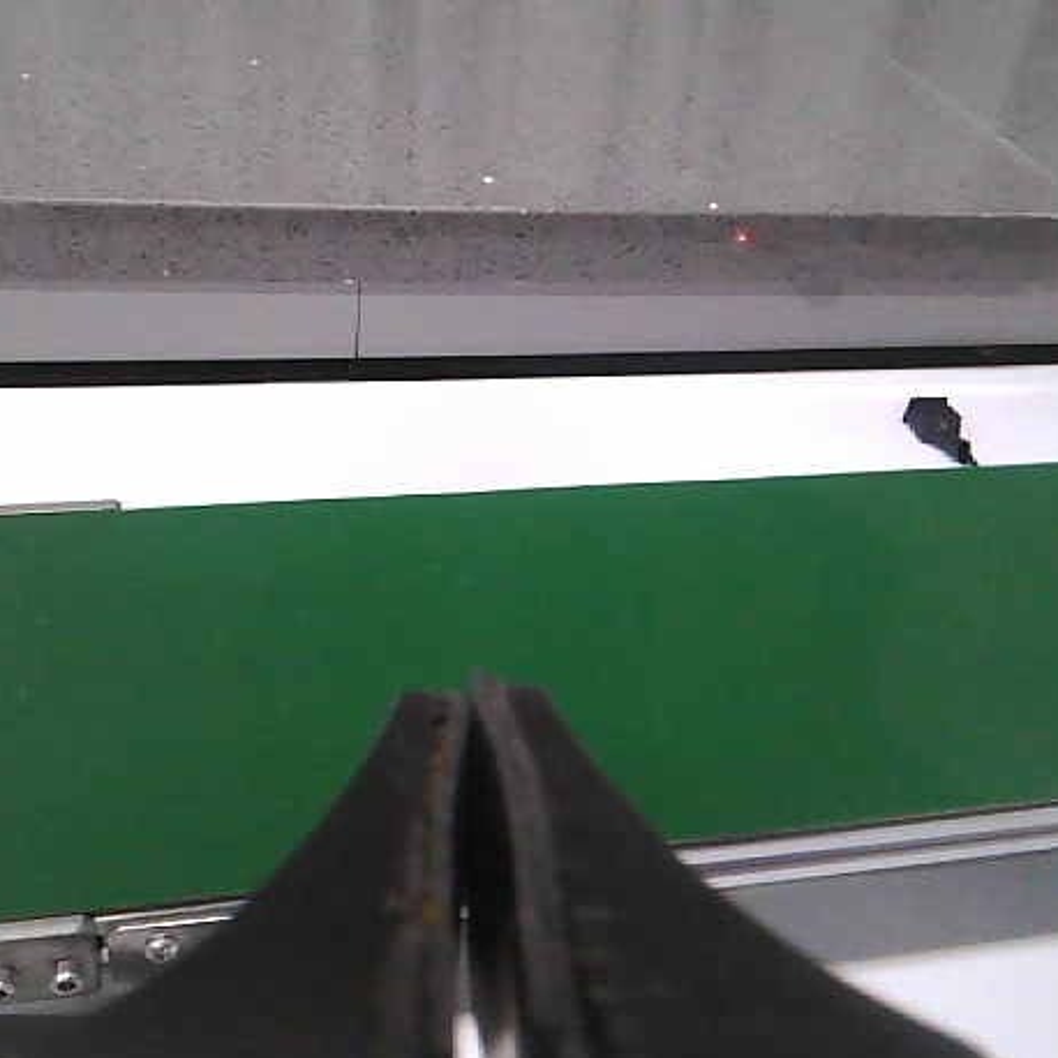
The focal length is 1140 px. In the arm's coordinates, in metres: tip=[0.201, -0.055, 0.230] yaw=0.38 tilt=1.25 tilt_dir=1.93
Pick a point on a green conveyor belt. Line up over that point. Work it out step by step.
Green conveyor belt: pixel (98, 710)
Where the gripper would land: below the image
Offset right in the image ≈ -0.087 m
Offset up in the image ≈ 0.143 m
Image right, in the arm's axes = (cos(yaw), sin(yaw)) = (cos(0.38), sin(0.38)) = (0.929, 0.371)
Image up, in the arm's axes = (-sin(yaw), cos(yaw)) = (-0.371, 0.929)
Move = offset right * image right + offset up * image up = -0.087 * (0.929, 0.371) + 0.143 * (-0.371, 0.929) = (-0.134, 0.101) m
New position = tip + move = (0.201, -0.055) + (-0.134, 0.101) = (0.067, 0.046) m
Length of the move = sqrt((-0.134)^2 + 0.101^2) = 0.168 m
Lined up before the move (within 0.02 m)? 0.168 >= 0.02, so no
